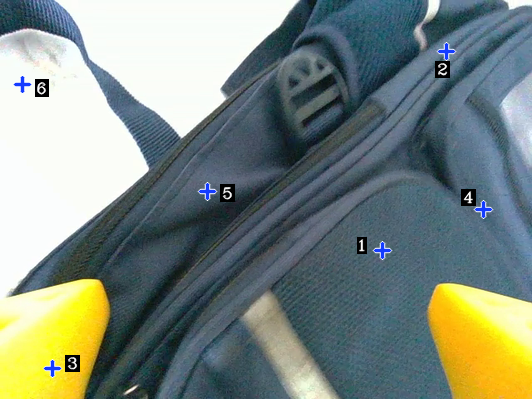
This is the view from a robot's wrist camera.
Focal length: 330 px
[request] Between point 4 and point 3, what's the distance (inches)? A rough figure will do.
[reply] 7 in
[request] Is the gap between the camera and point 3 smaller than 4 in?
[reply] Yes
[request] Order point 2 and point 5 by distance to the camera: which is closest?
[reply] Point 5
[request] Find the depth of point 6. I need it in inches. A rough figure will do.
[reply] 5 in
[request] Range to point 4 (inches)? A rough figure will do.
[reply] 6 in
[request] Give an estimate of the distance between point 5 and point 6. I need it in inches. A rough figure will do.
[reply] 3 in
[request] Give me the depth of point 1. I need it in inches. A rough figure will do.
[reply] 4 in
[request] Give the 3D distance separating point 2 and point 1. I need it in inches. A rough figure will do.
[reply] 4 in
